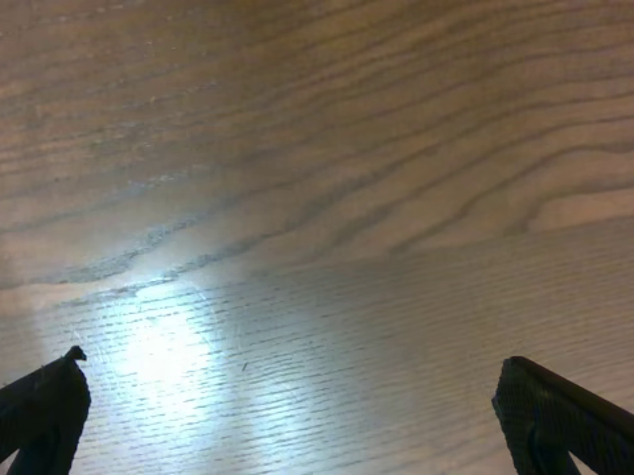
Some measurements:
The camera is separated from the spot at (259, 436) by 0.272 metres.
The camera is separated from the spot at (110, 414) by 0.255 metres.
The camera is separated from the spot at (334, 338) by 0.257 metres.
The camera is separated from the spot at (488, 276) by 0.255 metres.
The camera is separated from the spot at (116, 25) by 0.193 metres.
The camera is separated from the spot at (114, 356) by 0.244 metres.
